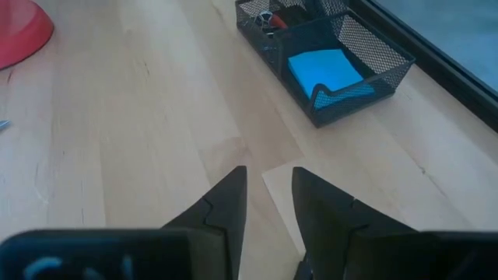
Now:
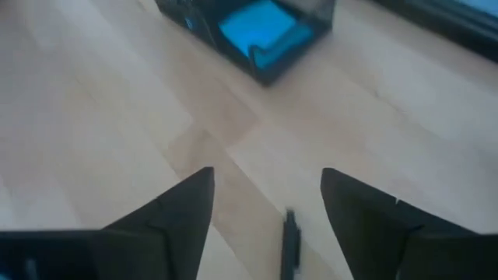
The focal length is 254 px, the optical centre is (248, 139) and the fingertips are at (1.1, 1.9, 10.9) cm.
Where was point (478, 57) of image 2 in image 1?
out of view
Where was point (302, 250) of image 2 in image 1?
out of view
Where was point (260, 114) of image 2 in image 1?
[303, 149]
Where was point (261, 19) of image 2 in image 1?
[329, 65]
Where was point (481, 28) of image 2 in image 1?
out of view
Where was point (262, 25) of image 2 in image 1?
[329, 71]
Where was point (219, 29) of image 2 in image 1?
[287, 61]
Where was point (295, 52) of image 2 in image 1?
[353, 105]
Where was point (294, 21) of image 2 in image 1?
[361, 77]
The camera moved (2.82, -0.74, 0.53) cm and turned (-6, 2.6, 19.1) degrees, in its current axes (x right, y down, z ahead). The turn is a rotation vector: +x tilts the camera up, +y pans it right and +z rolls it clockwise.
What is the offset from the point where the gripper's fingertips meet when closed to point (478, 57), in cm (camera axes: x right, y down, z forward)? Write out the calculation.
Match in image 1: out of view, so can't triangulate
Depth by eye ≈ 23.7 cm
Right of the camera ≈ 21.8 cm
Down from the camera ≈ -7.8 cm
Offset = (right, down, depth) − fingertips = (21.8, -7.8, 23.7) − (1.1, 1.9, 10.9) = (20.7, -9.7, 12.8) cm
Between the fingers? no
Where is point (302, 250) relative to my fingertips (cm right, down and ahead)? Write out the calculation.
Match in image 1: out of view, so can't triangulate
Depth by eye ≈ 19.1 cm
Right of the camera = (x − centre x) × depth ÷ focal length = (302 − 248) × 19.1 ÷ 254 = 4.1 cm
Down from the camera = (y − centre y) × depth ÷ focal length = (250 − 139) × 19.1 ÷ 254 = 8.3 cm
Offset = (right, down, depth) − fingertips = (4.1, 8.3, 19.1) − (1.1, 1.9, 10.9) = (3.0, 6.4, 8.2) cm
Between the fingers? no
